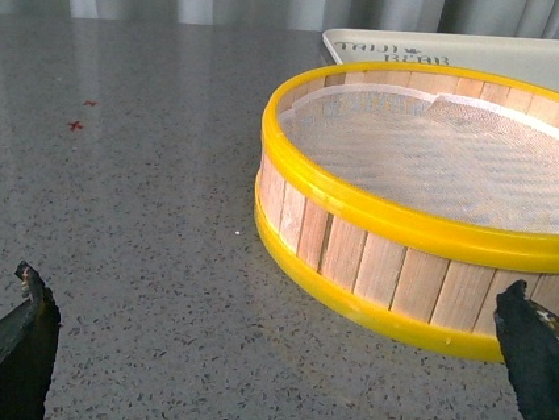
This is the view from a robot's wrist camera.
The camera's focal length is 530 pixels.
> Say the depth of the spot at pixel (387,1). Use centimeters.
~72.4 centimeters
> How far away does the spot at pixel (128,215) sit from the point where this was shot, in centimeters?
~31.2 centimeters
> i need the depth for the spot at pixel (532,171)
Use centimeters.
~35.2 centimeters
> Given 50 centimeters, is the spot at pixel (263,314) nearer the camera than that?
yes
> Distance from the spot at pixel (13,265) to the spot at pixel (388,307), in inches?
~7.5 inches
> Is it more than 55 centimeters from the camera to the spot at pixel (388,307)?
no
